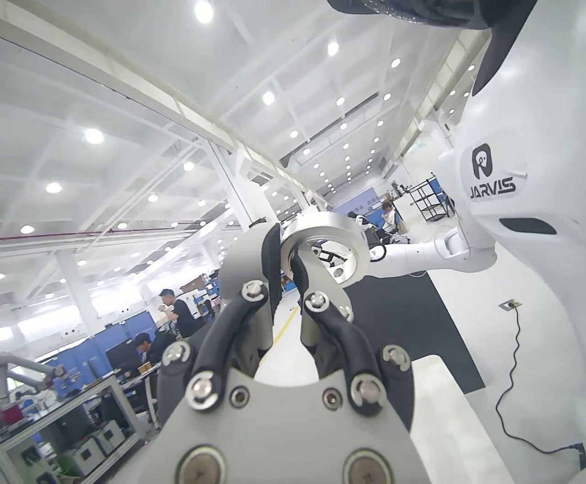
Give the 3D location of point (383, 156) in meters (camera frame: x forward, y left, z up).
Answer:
(9.207, -4.170, 3.795)

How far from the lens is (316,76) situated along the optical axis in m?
5.609

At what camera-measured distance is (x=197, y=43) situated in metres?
3.600

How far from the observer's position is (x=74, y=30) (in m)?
2.526

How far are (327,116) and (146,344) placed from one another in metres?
8.146

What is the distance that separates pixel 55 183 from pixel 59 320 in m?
4.617

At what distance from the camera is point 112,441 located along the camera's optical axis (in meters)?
2.205

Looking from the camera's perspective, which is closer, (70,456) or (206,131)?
(70,456)

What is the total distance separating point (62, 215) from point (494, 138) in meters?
8.594

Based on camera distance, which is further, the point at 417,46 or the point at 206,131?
the point at 417,46

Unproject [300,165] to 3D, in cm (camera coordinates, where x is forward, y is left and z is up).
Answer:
(897.0, -60.2, 326.1)

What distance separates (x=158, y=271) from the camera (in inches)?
326.97

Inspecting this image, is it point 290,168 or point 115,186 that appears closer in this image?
point 115,186

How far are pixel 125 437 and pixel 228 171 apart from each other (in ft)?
19.100

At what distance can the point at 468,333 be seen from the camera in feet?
5.374

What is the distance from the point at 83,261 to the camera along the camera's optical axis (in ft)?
24.407

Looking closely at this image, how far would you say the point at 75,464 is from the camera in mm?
1833
